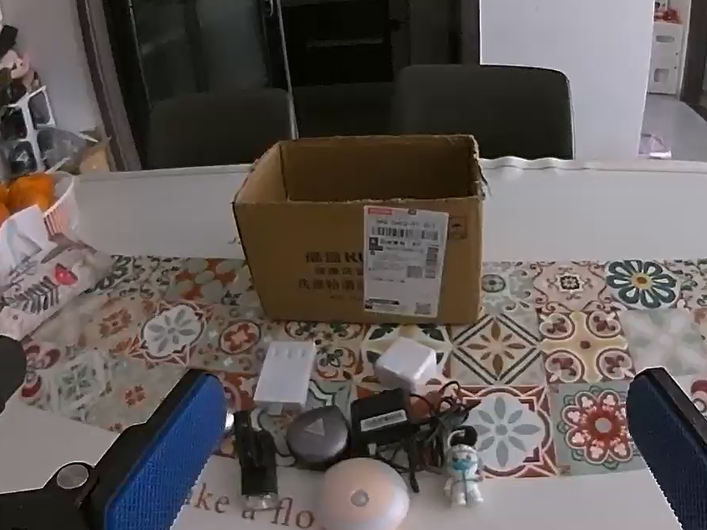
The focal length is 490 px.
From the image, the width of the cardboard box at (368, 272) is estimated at 227 millimetres.
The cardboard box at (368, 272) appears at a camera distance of 457 millimetres.
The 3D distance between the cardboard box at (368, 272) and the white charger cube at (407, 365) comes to 95 millimetres.
